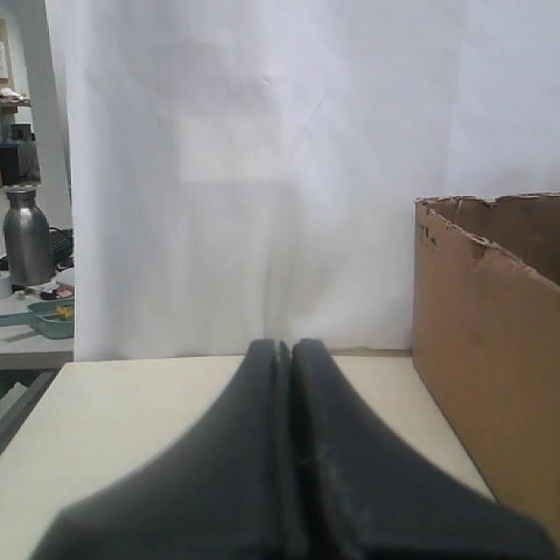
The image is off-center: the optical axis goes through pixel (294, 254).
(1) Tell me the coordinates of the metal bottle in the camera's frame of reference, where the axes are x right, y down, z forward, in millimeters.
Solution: (-454, -50, 976)
